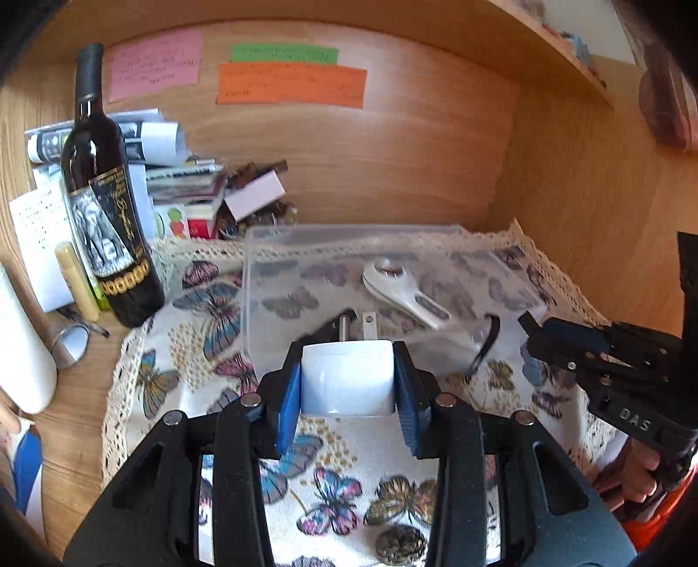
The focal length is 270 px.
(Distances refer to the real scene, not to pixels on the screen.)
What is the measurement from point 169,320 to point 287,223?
0.19 meters

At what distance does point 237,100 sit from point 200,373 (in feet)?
1.08

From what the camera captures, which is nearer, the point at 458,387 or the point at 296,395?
the point at 296,395

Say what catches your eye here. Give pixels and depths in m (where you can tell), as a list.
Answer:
- plug [347, 380]: 0.098 m
- clear bin [262, 279]
- white thermometer [406, 292]: 0.269 m

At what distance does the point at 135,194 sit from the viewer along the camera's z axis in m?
0.19

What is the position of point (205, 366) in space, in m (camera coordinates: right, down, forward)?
(-0.123, 0.072, 0.198)

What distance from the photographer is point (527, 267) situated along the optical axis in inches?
15.97

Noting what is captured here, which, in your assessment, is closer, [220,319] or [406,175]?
[220,319]

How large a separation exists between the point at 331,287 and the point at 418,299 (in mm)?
99

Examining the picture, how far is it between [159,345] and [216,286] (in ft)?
0.30

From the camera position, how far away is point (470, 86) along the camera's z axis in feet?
1.09

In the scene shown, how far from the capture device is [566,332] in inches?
5.19

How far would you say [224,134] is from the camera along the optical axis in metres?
0.30

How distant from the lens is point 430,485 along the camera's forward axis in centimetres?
14.1

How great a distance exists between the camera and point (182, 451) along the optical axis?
51mm

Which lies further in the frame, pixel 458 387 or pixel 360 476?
pixel 458 387

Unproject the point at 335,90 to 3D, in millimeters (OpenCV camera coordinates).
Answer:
(-19, -266, 305)

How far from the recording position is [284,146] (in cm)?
33.8
